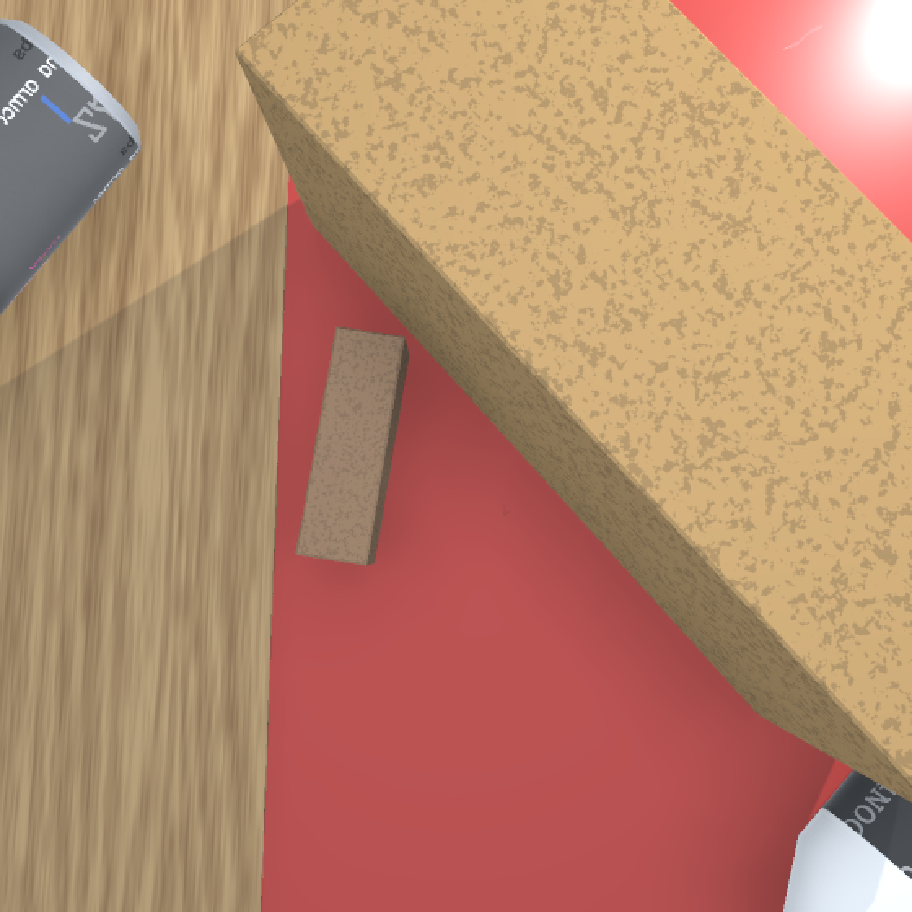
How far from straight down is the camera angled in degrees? 7°.
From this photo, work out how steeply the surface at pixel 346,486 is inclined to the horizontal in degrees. 0°.
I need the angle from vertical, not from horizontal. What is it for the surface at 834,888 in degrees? 31°.
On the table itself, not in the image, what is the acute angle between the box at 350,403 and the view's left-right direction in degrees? 81°.
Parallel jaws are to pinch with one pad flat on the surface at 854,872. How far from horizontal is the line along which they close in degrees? 40°.
